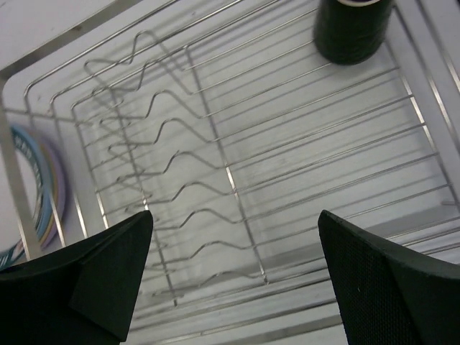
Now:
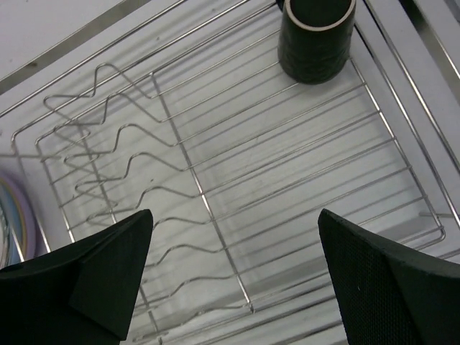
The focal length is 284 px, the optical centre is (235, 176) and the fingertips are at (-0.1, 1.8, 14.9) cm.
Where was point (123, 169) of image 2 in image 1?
[153, 136]
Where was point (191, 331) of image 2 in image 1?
[205, 296]
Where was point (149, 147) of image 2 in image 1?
[180, 115]
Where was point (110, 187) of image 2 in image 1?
[137, 156]
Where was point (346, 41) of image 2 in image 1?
[383, 22]
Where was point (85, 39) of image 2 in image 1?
[127, 6]
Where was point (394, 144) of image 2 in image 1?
[422, 130]
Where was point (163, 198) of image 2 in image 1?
[191, 164]
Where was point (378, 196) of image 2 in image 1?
[401, 182]
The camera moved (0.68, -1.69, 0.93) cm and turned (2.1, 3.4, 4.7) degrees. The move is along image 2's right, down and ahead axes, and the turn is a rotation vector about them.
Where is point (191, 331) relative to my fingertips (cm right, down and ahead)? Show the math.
Match in image 1: (205, 296)
Lens distortion: small
With the camera's turn undone = (205, 296) rotated by (-2.1, -3.4, -4.7) degrees = (198, 312)
Disparity in y = 312 − 331 = -19 px
Pixels from centre = 312 − 176 = 136 px
Depth = (focal length × move down − pixels from centre × move ahead) / disparity = (284 × (-1.69) − 136 × 0.93) / (-19) = (-479.96 − 126.48) / (-19) = -606.44 / (-19) = 31.9 cm
Right of the camera ≈ -5.0 cm
Down from the camera ≈ 17.6 cm
From the fingertips = (right, down, depth) − fingertips = (-5.0, 17.6, 31.9) − (-0.1, 1.8, 14.9) = (-4.9, 15.8, 17.0) cm
Would the fingertips close on that exact spot? no
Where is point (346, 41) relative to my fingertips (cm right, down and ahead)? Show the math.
Match in image 1: (383, 22)
Lens distortion: too large to triangulate
Depth by eye ≈ 22.5 cm
Right of the camera ≈ 8.9 cm
Down from the camera ≈ -10.9 cm
From the fingertips = (right, down, depth) − fingertips = (8.9, -10.9, 22.5) − (-0.1, 1.8, 14.9) = (9.0, -12.7, 7.6) cm
Would the fingertips close on that exact spot? no
